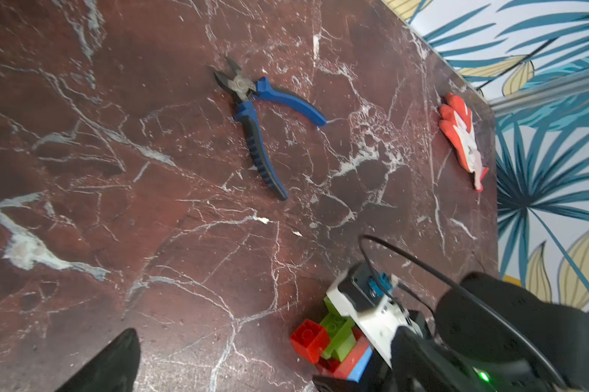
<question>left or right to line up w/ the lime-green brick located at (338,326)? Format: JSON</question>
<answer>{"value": "right"}</answer>
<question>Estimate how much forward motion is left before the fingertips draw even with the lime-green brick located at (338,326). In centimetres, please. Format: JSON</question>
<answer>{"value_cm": 13.9}</answer>
